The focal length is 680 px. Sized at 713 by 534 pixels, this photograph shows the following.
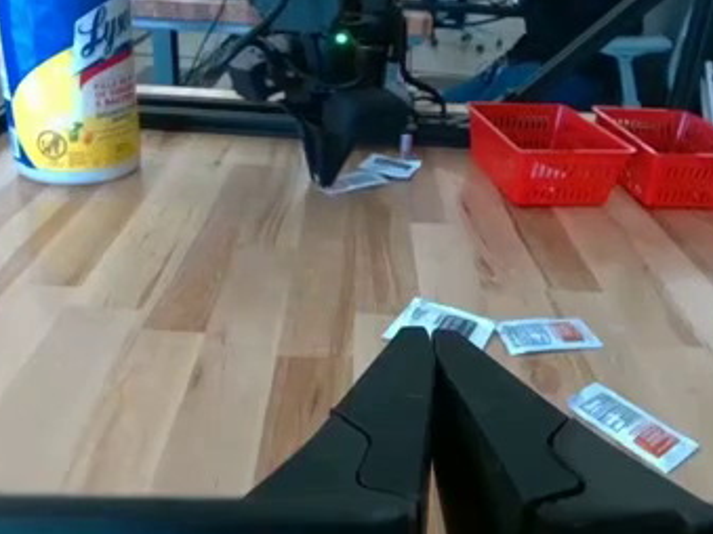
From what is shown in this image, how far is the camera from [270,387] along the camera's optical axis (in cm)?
37.0

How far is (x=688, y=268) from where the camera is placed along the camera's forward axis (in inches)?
20.36

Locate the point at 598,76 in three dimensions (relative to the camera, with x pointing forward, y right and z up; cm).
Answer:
(75.9, 27.5, 21.7)

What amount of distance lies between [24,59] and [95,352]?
287 millimetres

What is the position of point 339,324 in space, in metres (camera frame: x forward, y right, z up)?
(0.427, -0.010, -0.036)

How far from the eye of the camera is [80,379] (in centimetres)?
36.8

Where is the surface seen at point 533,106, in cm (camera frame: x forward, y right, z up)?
(69.1, 18.2, 16.6)

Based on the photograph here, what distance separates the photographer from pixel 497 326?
431 mm

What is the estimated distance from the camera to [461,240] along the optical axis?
21.25 inches

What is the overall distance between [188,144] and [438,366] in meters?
0.66

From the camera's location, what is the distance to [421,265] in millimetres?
500

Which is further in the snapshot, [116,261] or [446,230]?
[446,230]

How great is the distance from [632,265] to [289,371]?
288 mm

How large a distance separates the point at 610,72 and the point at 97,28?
538 millimetres

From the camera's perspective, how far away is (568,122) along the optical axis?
2.237 ft

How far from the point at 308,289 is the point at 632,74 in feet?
1.65

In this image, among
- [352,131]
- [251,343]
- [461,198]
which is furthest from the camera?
[461,198]

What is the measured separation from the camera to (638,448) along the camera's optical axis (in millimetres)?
338

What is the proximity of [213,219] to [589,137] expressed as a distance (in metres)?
0.37

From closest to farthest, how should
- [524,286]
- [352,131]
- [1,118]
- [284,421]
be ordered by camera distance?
[284,421]
[524,286]
[352,131]
[1,118]

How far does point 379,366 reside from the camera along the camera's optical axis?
8.9 centimetres

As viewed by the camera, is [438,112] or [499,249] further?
[438,112]

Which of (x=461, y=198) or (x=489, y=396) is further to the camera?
(x=461, y=198)
